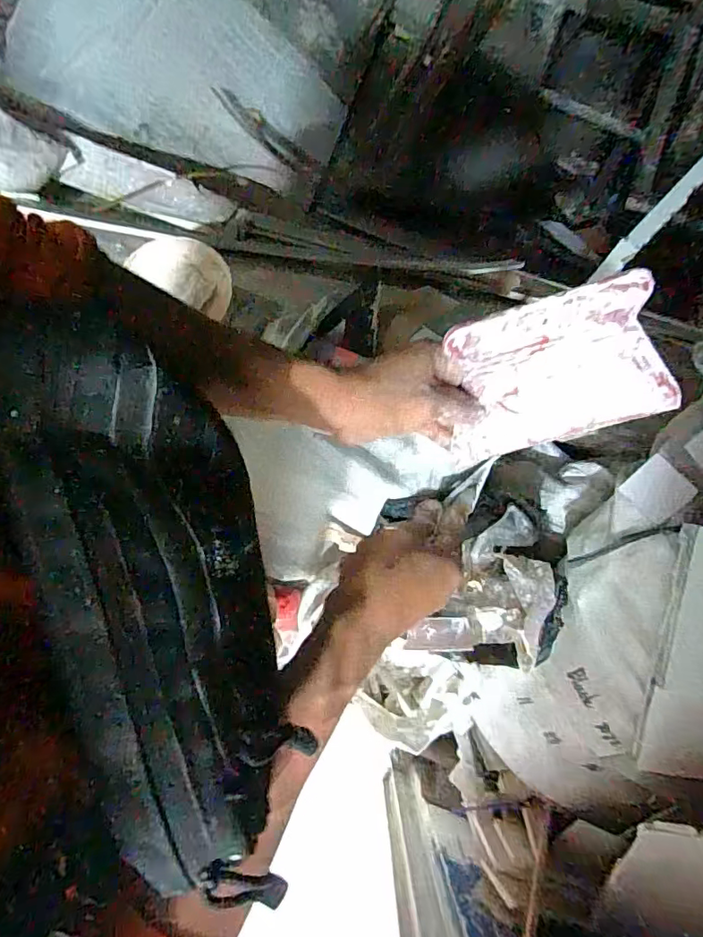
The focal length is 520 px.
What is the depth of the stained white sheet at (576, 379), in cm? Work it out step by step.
Endpoints: (447, 447), (677, 382)
Real size ≈ 17.7 cm
Size in pixels = √((677 - 447)² + (447 - 382)²) = 239 px
Distance from the camera = focal length · real size / size in pixels = 520 · 17.7 / 239 = 38.5 cm
